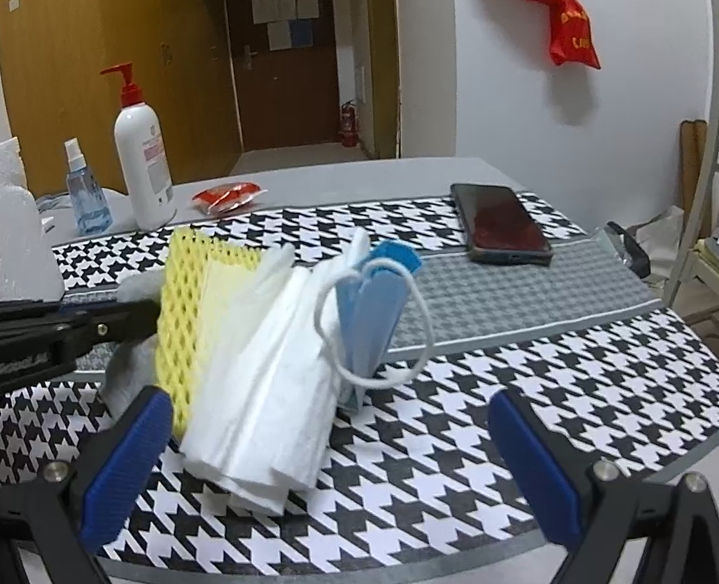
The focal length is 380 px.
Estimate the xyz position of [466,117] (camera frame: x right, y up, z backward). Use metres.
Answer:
(0.397, 0.621, -1.229)

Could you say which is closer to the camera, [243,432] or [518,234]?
[243,432]

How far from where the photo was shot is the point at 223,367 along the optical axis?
14.9 centimetres

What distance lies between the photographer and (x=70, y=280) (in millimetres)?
310

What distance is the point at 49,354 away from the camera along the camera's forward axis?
105 mm

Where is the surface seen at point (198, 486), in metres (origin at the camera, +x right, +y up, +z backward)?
(-0.075, -0.094, -0.152)

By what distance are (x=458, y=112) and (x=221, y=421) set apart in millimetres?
1346

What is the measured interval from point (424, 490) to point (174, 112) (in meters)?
2.213

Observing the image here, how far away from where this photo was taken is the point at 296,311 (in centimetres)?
17.1

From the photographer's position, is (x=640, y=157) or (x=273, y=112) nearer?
(x=640, y=157)

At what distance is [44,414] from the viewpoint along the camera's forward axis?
0.569ft

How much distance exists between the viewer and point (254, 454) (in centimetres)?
12.8

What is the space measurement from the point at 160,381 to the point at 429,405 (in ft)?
0.439

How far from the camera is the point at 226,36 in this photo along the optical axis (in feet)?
9.531

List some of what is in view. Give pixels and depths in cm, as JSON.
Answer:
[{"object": "black phone", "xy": [502, 225], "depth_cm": 33.9}, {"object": "blue face mask", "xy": [372, 312], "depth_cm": 14.9}, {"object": "white cloths", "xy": [267, 404], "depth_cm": 14.0}]

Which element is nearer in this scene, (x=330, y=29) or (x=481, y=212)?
(x=481, y=212)

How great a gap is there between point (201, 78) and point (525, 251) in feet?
8.939

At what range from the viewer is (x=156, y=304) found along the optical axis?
0.182 metres
